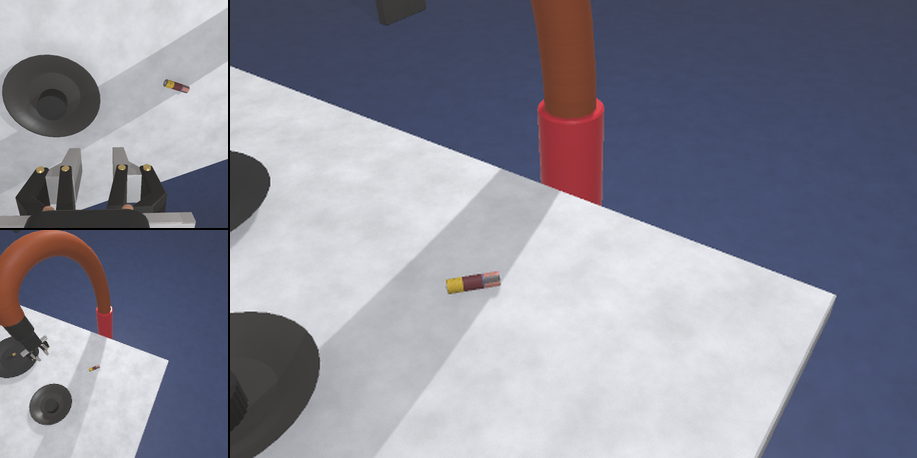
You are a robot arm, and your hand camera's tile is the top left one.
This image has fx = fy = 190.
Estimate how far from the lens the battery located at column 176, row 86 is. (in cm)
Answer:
36.5cm
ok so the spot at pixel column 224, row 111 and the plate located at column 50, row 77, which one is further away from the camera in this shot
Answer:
the spot at pixel column 224, row 111
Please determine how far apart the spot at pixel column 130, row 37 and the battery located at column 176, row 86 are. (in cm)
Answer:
12.6cm
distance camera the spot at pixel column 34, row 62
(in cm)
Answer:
30.1cm
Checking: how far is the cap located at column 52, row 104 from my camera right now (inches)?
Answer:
13.2in
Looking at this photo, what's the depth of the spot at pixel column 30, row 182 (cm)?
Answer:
10.5cm
